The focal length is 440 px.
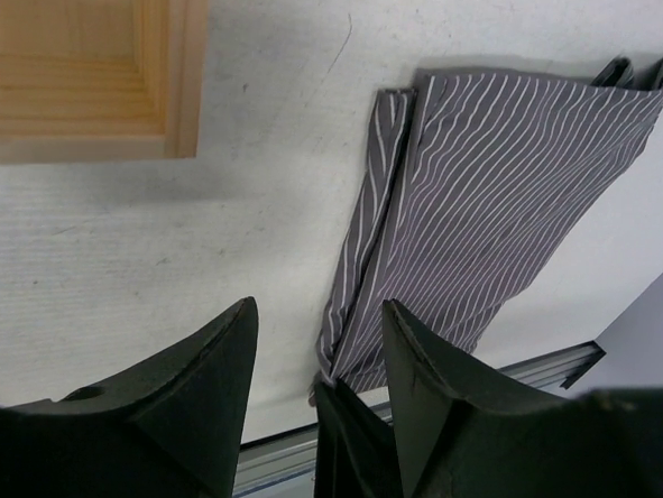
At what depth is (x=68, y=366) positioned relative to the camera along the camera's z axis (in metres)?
0.199

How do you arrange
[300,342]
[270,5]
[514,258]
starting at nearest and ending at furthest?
[270,5]
[300,342]
[514,258]

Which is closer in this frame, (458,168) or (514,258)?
(458,168)

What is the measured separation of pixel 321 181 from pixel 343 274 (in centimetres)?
6.1

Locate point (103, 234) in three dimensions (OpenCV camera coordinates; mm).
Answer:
(-84, -5, 163)

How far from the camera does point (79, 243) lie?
161 mm

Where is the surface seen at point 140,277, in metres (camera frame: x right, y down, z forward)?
(-0.079, 0.012, 0.184)

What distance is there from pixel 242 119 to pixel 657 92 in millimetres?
232

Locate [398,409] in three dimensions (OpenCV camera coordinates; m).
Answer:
(0.016, 0.039, 0.106)

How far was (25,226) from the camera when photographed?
0.484 feet

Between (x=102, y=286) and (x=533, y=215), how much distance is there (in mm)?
246

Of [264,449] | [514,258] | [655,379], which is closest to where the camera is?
[514,258]

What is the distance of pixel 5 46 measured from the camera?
110 millimetres

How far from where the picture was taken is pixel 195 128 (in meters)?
0.100

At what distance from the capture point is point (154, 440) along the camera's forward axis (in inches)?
2.53

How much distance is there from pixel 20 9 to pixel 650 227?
0.492 metres

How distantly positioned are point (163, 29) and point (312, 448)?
0.392m

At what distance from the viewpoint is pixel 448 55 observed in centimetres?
17.9

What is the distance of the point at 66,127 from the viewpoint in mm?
92

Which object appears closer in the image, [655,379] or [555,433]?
[555,433]

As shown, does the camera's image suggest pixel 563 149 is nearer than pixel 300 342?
Yes

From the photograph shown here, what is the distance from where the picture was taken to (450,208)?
0.238 meters

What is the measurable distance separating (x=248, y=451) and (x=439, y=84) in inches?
12.69
